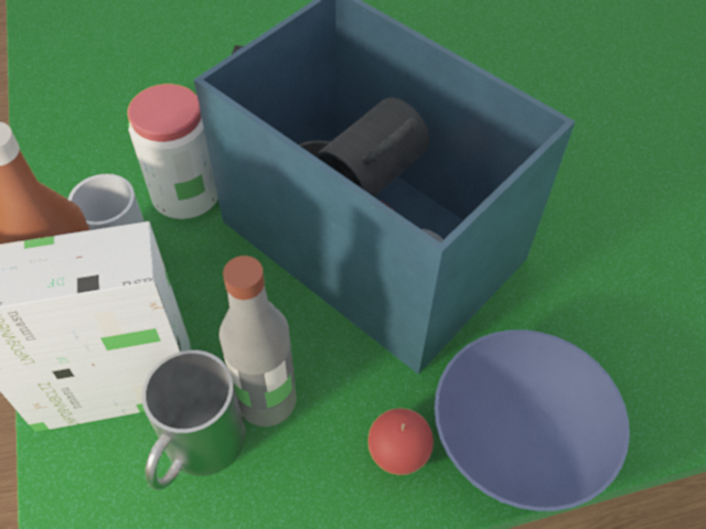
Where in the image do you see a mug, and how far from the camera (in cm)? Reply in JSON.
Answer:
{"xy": [189, 405], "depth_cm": 75.8}

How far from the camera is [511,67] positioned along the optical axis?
106.4 cm

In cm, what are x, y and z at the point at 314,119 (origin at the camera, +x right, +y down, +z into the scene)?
(-4.6, -17.6, 91.6)

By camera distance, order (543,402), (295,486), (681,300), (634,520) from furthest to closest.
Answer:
1. (634,520)
2. (681,300)
3. (543,402)
4. (295,486)

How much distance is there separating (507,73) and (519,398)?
0.499 metres

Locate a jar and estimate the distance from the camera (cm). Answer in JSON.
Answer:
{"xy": [172, 150], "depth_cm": 80.0}

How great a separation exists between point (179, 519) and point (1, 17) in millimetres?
2026

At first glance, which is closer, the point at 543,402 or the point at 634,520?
the point at 543,402

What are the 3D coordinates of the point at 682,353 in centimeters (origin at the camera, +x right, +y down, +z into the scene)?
(35.3, 9.5, 80.8)

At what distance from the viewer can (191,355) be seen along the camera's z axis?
0.682 m

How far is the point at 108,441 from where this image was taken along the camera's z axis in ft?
2.436

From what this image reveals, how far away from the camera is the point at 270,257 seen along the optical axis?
86.7 centimetres

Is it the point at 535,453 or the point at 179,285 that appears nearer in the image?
the point at 535,453

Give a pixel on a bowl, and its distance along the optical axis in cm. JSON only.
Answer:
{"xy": [532, 420], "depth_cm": 75.7}

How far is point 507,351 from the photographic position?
76.9 centimetres

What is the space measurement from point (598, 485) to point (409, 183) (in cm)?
42.0

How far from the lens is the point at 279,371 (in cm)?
67.4

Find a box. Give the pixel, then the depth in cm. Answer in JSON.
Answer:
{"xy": [84, 324], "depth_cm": 61.3}

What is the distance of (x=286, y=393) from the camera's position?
71.8 cm

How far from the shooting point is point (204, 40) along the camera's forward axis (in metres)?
1.088

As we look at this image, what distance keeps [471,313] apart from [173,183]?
1.179 ft
